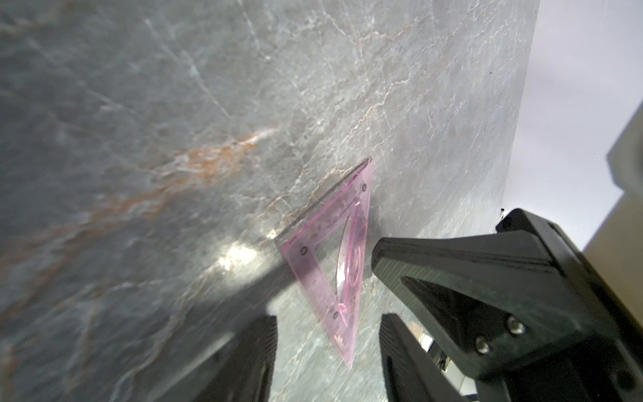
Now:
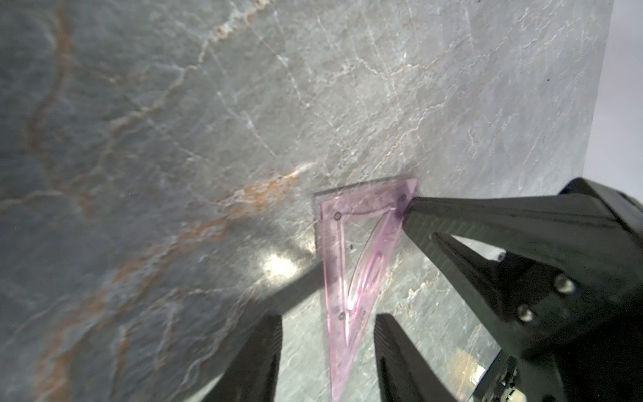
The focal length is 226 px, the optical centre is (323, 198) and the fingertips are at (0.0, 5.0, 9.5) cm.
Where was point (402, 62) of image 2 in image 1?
[370, 27]
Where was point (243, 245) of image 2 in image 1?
[188, 225]
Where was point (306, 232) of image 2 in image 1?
[268, 210]
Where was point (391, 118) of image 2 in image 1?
[358, 88]
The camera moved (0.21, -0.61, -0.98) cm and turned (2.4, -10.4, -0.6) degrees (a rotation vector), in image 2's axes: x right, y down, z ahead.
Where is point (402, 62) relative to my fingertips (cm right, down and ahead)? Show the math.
Same point in image 1: (370, 27)
Lens distortion: small
With the camera's turn undone = (370, 27) rotated by (-2.4, 10.4, 0.6) degrees = (415, 33)
Shift in y = 33 - 62 = -29 px
Pixels from centre = 33 - 198 = -165 px
Depth = (focal length * move down - pixels from centre * move ahead) / shift = (226 * (-0.61) - (-165) * (-0.98)) / (-29) = (-137.86 - 161.7) / (-29) = -299.56 / (-29) = 10.3 cm
Right of the camera ~ 3.6 cm
Down from the camera ~ -5.8 cm
From the fingertips = (right, down, depth) - fingertips = (3.6, -5.8, 10.3) - (0.0, 5.0, 9.5) = (3.6, -10.8, 0.8) cm
Is that point where the fingertips would close? no
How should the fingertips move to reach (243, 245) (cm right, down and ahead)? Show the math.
Same point in image 1: (188, 225)
Lens distortion: small, but non-square pixels can throw off triangulation
Depth ~ 8.3 cm
Right of the camera = (x - centre x) * depth / focal length = (243 - 323) * 8.3 / 226 = -2.9 cm
Down from the camera = (y - centre y) * depth / focal length = (245 - 198) * 8.3 / 226 = 1.7 cm
From the fingertips = (right, down, depth) - fingertips = (-2.9, 1.7, 8.3) - (0.0, 5.0, 9.5) = (-2.9, -3.3, -1.2) cm
Is that point where the fingertips would close? no
